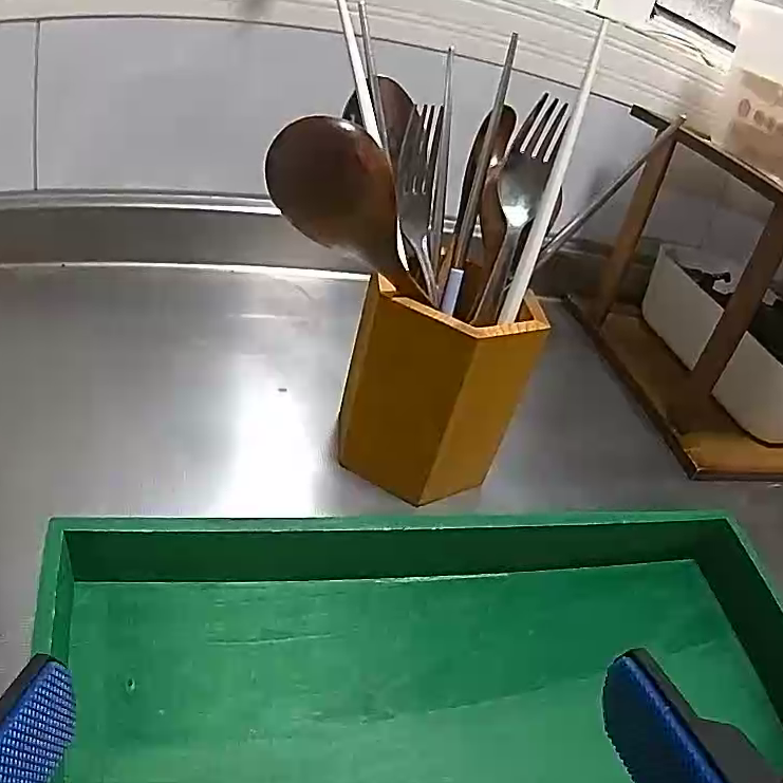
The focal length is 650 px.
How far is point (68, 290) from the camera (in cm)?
41.5
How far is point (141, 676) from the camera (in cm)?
21.9
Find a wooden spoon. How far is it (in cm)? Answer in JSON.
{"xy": [328, 173], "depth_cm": 21.2}
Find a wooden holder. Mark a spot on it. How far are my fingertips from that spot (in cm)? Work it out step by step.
Where the fingertips would meet: pixel (341, 645), depth ≈ 13.1 cm
Wooden holder: pixel (433, 388), depth ≈ 28.2 cm
Ahead = object depth - fingertip depth = 28.2 - 13.1 = 15.1 cm
Right of the fingertips ≈ 4.0 cm
Down from the fingertips ≈ -7.3 cm
Straight-line distance = sqrt(ahead^2 + right^2 + down^2) = sqrt(15.1^2 + 4.0^2 + (-7.3)^2) = 17.2 cm
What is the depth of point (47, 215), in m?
0.414
